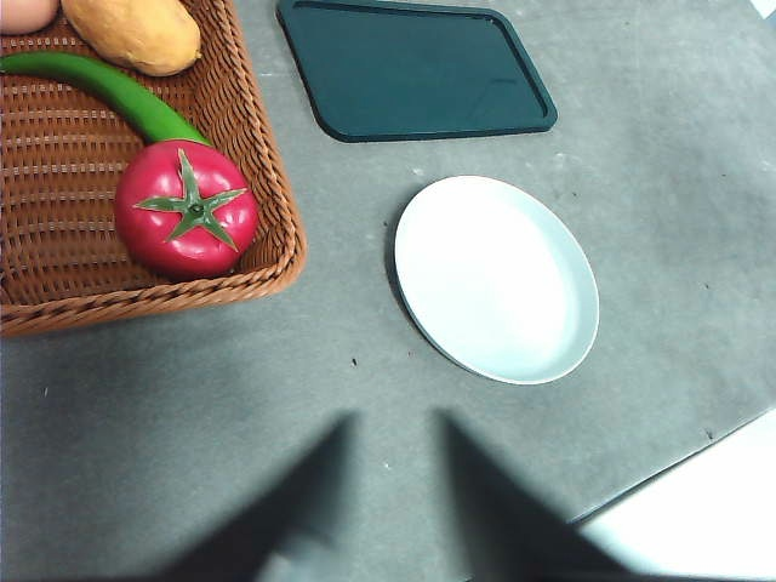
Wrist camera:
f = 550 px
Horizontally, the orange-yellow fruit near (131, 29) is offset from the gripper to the left.
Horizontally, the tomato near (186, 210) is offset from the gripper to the left.
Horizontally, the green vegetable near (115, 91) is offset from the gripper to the left.
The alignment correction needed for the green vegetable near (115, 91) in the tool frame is 18.3 cm to the left and 6.7 cm up.
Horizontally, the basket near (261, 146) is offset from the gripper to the left.
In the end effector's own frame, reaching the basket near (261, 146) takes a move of 8.8 cm to the left, 3.5 cm up and 25.8 cm forward.
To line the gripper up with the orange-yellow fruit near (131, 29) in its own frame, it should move 17.4 cm to the left and 10.5 cm up.
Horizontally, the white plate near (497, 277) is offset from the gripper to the right.
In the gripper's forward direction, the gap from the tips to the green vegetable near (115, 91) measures 27.7 cm.
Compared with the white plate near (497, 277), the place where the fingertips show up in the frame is lower.
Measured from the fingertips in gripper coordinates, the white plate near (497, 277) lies 8.3 cm to the right, 7.9 cm down and 33.1 cm forward.
